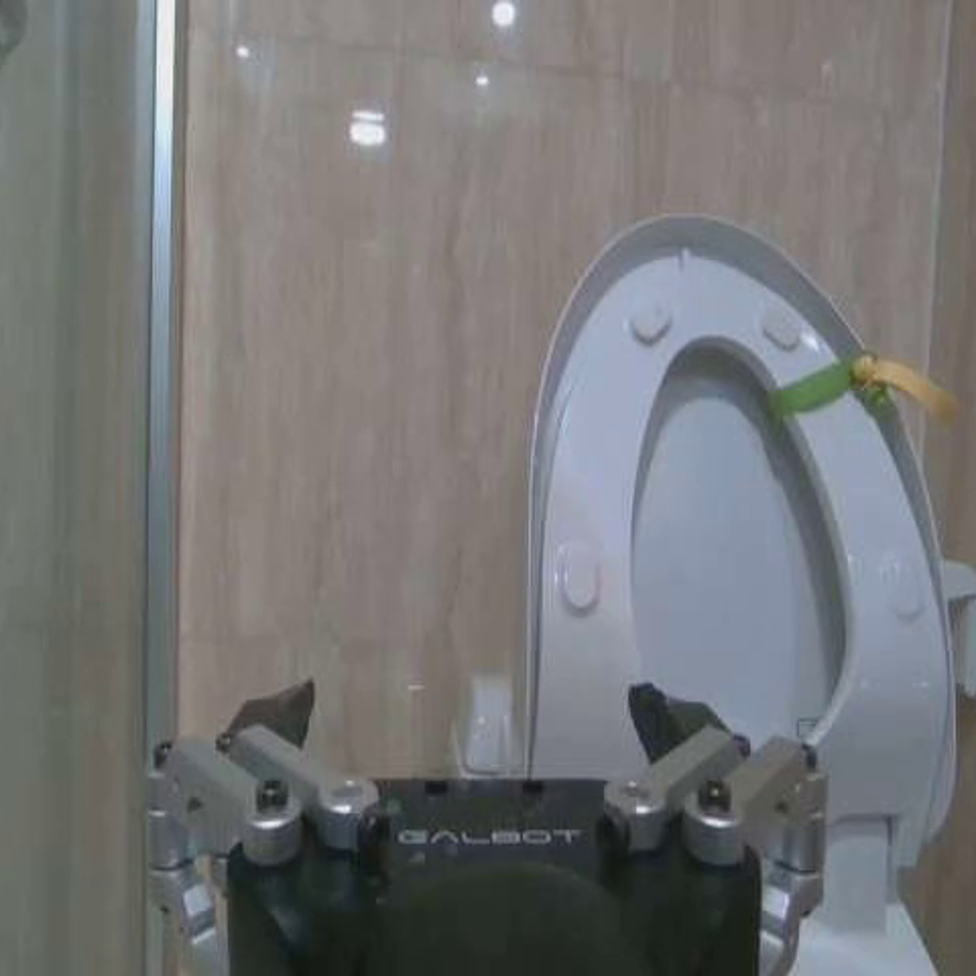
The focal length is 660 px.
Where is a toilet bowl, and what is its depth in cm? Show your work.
Location: (733, 554)
Edge pixels: (528, 588), (943, 602)
Apparent span = sqrt((943 - 528)^2 + (602 - 588)^2) = 415 px
Real span: about 38.0 cm
Distance = focal length * real span / apparent span = 660 * 38.0 / 415 = 60.4 cm
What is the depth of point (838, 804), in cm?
56.5
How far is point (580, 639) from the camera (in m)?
0.550
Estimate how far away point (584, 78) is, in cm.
90.1
